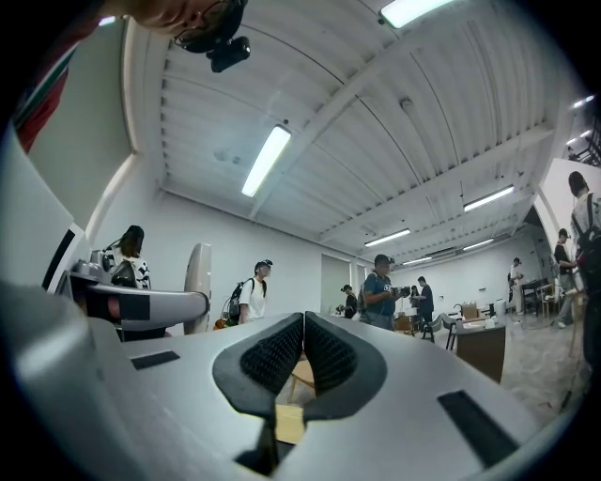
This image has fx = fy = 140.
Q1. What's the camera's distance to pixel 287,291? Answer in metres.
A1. 3.5

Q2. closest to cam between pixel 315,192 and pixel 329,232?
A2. pixel 315,192

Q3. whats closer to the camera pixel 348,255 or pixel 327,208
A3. pixel 327,208

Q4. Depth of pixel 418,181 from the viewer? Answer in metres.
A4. 2.0

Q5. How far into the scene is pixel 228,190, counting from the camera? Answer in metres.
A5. 2.6

